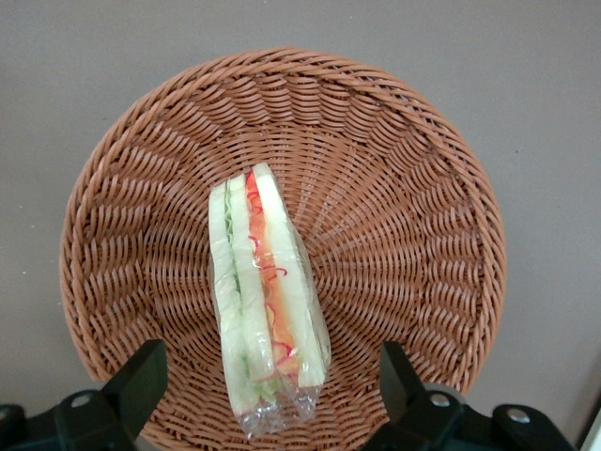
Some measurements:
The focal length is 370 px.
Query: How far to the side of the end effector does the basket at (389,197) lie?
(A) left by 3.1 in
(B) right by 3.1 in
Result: (B)
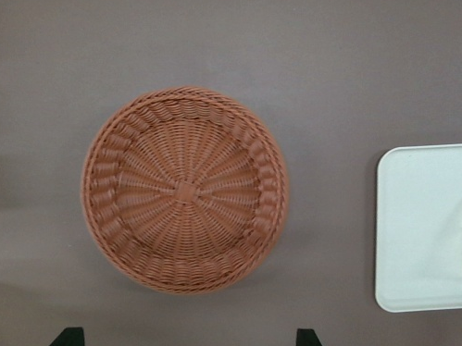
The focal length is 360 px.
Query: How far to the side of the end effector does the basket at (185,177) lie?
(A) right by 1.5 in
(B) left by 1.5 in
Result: (B)
